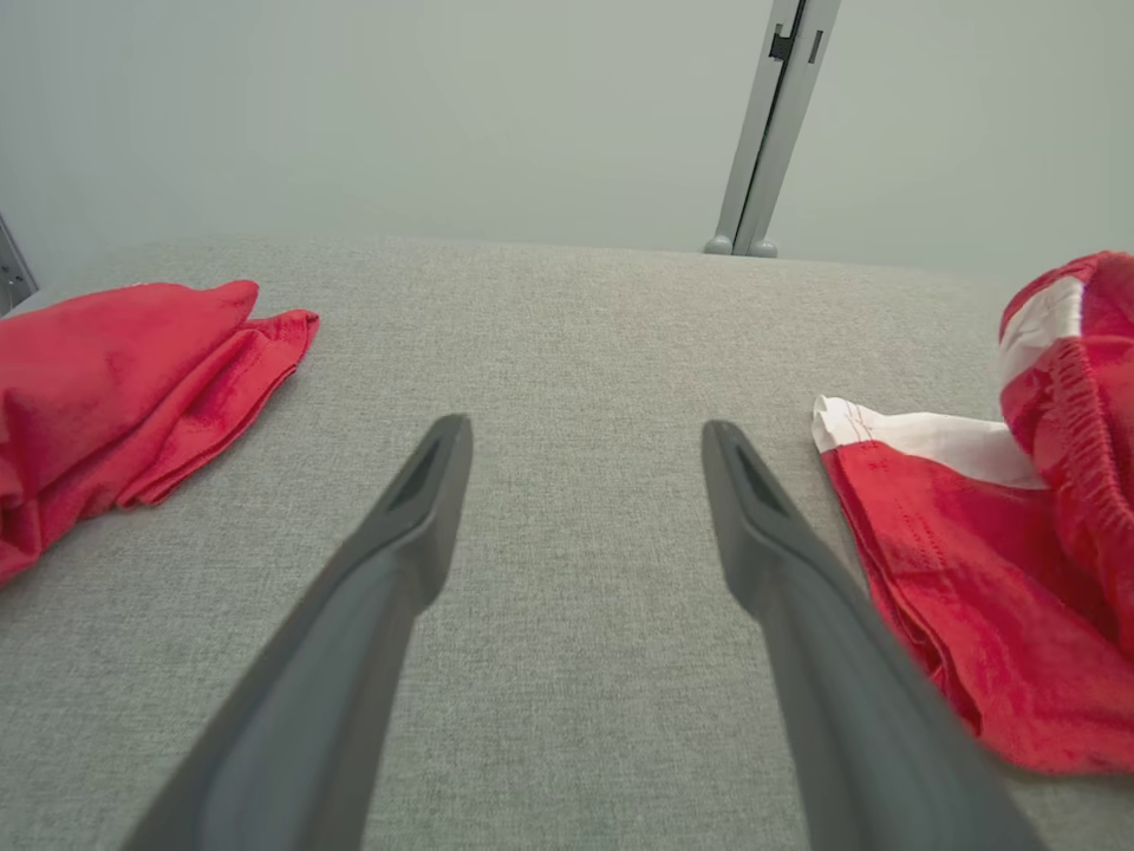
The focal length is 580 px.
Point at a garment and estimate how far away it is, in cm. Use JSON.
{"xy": [1096, 604], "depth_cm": 19.2}
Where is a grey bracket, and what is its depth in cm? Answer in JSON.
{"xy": [792, 54], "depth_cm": 68.2}
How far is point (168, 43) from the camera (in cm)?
62.3
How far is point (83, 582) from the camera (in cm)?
20.1
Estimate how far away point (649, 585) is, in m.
0.22
